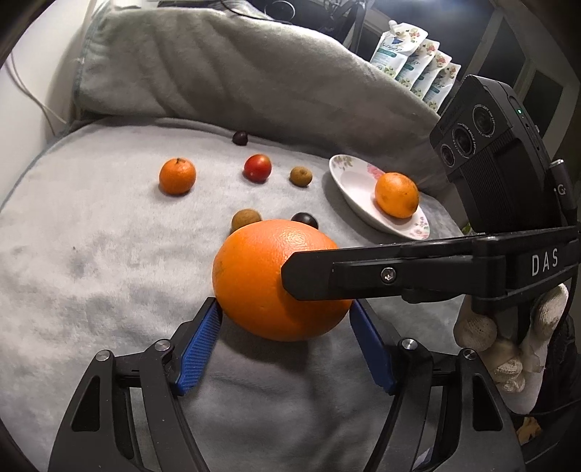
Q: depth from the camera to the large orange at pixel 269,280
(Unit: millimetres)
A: 93
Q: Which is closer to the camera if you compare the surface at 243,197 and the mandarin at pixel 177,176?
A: mandarin at pixel 177,176
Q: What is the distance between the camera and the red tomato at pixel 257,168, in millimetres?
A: 239
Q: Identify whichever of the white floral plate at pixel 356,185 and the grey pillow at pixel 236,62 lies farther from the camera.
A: white floral plate
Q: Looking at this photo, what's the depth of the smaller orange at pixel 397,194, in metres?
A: 0.281
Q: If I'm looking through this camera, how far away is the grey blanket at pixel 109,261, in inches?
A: 4.9
